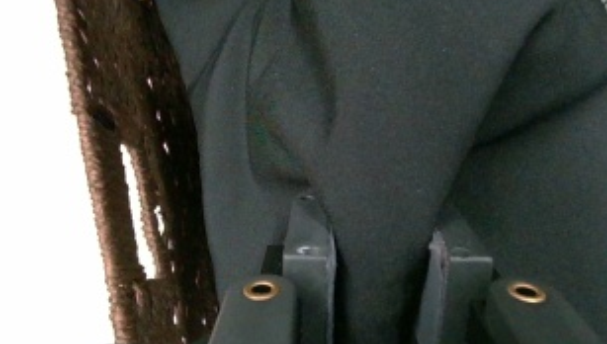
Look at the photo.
(1) For this image, determine the depth of the surface at x=20, y=8. (Unit: cm)
Solution: about 37.3cm
(2) Need depth of the surface at x=60, y=174 from the camera. (Unit: cm)
Solution: about 33.1cm
(3) Please report the distance between the lens and the surface at x=82, y=198. (Unit: cm)
Solution: about 32.5cm
(4) Length of the straight line joining the surface at x=82, y=198 and the surface at x=20, y=8 (cm)?
Solution: about 17.7cm
(5) What's the front-to-back distance from the surface at x=473, y=339 to the surface at x=269, y=214, relative to the camera (cm)?
Solution: about 5.3cm
